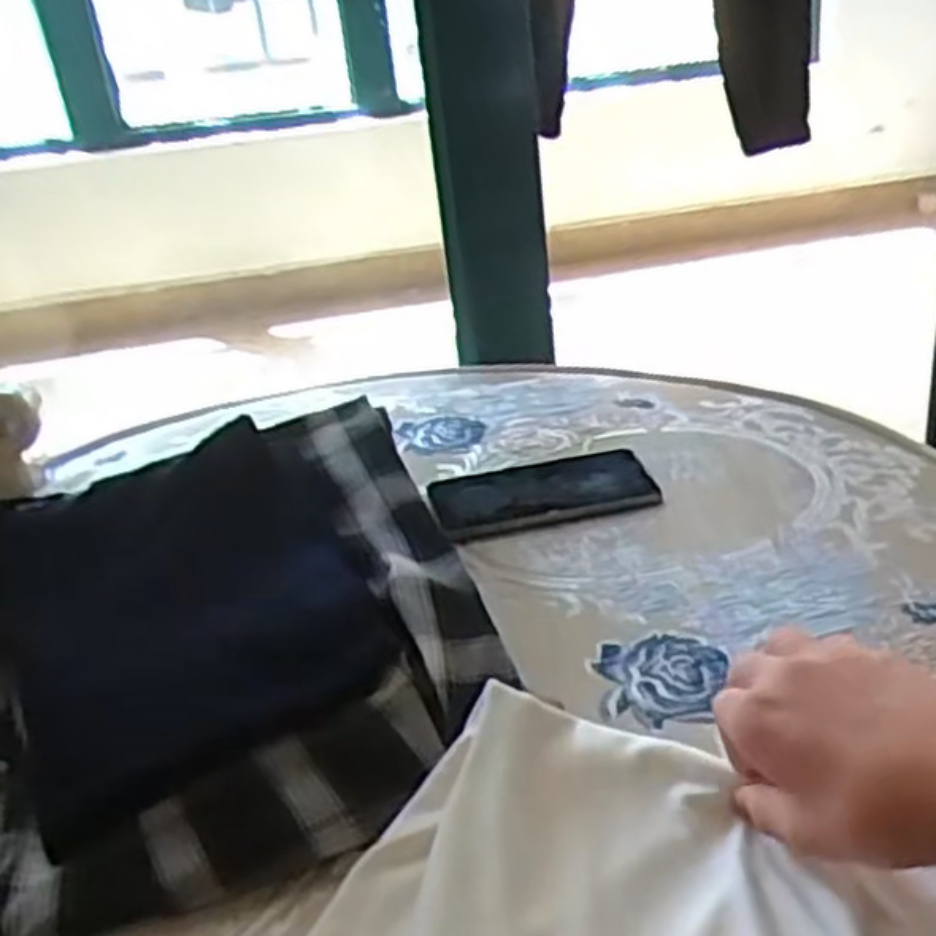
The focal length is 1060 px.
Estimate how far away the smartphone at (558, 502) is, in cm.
74.3
